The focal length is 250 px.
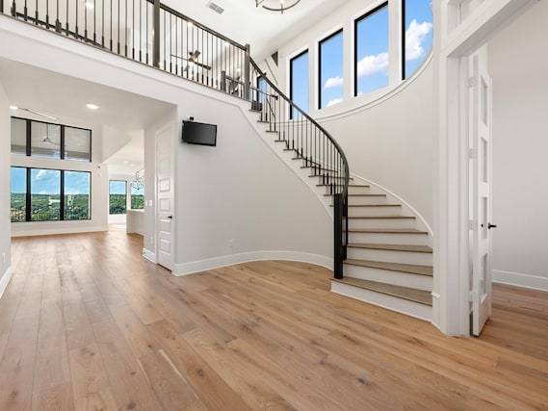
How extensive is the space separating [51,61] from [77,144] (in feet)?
25.6

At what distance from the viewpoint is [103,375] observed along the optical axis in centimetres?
154

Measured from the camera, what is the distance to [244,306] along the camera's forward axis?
2.67 meters

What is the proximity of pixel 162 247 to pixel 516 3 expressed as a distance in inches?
187

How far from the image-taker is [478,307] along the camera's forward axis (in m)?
2.15

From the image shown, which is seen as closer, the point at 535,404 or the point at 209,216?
the point at 535,404

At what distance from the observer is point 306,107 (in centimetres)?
676

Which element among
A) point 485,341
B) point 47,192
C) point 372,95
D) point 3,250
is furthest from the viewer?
point 47,192

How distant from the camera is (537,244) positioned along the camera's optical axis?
3.31 metres

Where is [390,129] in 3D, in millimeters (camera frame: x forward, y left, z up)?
(4668, -2126, 1399)

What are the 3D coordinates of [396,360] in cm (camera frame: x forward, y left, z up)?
(180, -86, -110)

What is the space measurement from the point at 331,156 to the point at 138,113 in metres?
3.85

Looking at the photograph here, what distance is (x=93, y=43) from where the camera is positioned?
314cm

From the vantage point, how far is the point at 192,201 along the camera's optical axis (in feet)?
12.8

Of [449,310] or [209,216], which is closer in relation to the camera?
[449,310]

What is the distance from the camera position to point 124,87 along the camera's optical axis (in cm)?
322

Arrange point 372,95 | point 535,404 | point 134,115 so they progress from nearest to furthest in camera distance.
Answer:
point 535,404 < point 134,115 < point 372,95

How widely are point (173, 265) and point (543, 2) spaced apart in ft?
19.6

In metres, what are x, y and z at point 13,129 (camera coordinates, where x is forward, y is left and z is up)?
(7.62, 8.43, 2.46)

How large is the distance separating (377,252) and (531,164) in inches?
88.7

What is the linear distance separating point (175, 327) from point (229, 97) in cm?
376

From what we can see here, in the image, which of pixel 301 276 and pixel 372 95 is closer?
pixel 301 276

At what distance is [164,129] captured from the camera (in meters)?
4.16
